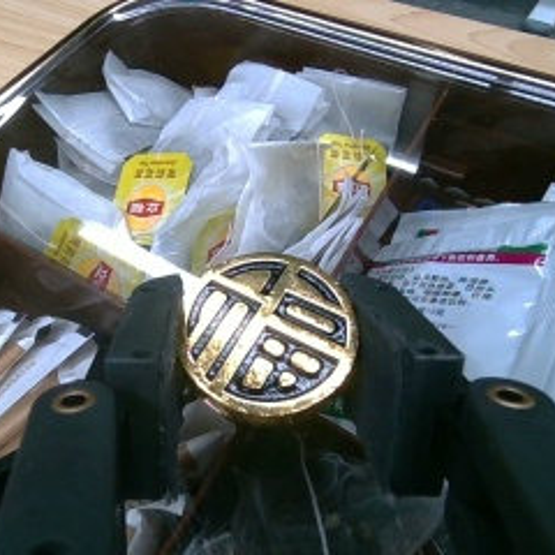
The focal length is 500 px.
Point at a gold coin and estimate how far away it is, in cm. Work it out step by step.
Position in the image: (269, 327)
Edges: (183, 338), (357, 338)
Apparent span = 357 - 183 = 174 px
True span ≈ 2.9 cm
Distance = focal length * true span / apparent span = 500 * 2.9 / 174 = 8.3 cm
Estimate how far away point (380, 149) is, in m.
0.162
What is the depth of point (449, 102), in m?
0.169
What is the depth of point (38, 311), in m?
0.153
